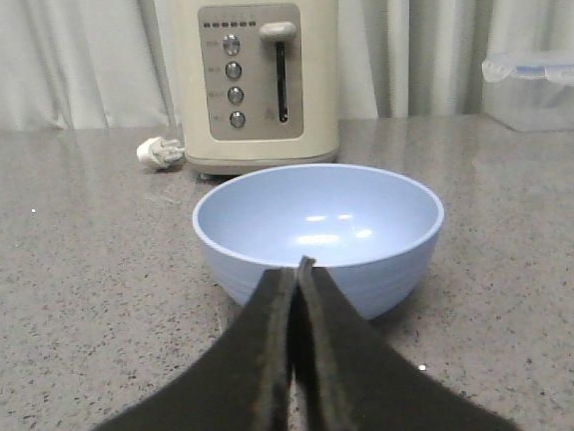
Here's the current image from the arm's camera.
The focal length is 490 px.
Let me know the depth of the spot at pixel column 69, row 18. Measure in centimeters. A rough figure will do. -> ~63 centimeters
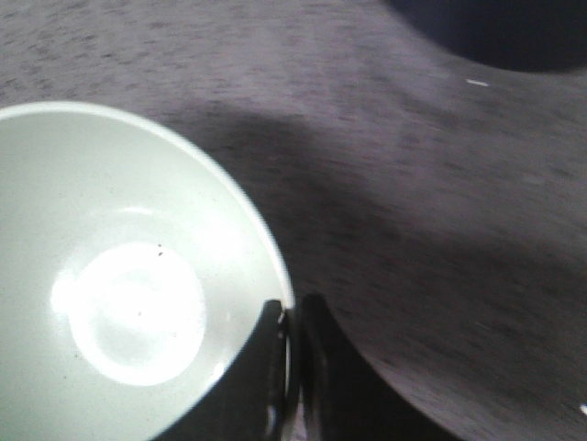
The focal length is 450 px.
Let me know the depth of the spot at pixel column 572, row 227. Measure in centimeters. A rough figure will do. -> ~18 centimeters
